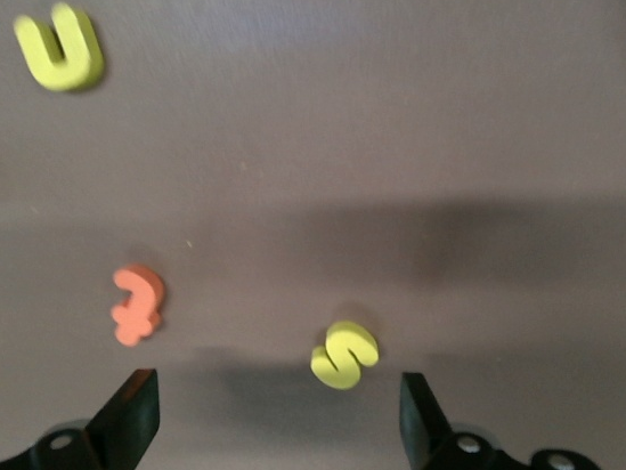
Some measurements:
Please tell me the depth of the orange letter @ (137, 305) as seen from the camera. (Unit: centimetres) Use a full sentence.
The distance from the camera to the orange letter @ (137, 305) comes out to 16.9 cm.

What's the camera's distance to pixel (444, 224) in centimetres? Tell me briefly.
Pixel (444, 224) has a depth from the camera of 15.7 cm.

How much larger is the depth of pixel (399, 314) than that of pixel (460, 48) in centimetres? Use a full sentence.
From the viewpoint, pixel (399, 314) is farther than pixel (460, 48) by approximately 2.6 cm.

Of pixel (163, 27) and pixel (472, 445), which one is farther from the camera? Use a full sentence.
Out of pixel (472, 445) and pixel (163, 27), the one further from the camera is pixel (163, 27).

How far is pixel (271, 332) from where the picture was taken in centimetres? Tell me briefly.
Judging by eye, pixel (271, 332) is 17.5 cm from the camera.

